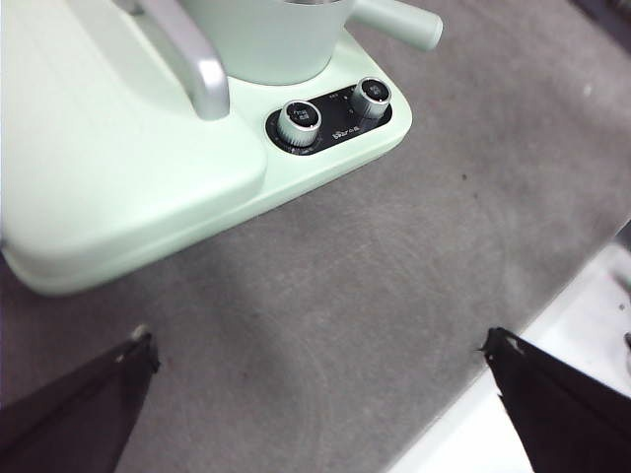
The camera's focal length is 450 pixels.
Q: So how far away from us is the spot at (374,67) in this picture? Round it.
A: 18 in
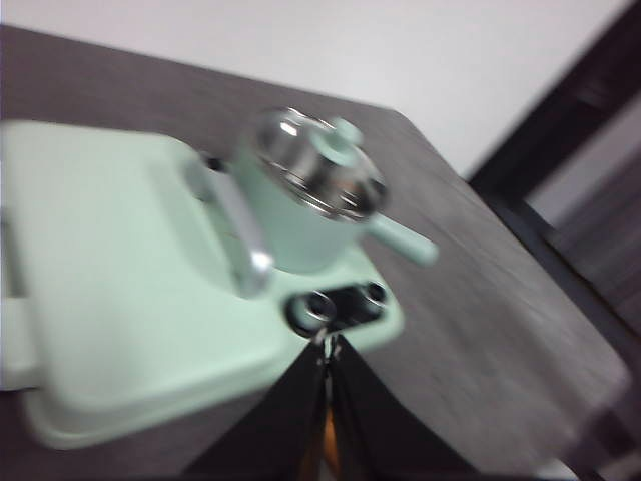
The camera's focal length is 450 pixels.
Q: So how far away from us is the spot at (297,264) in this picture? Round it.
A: 17 in
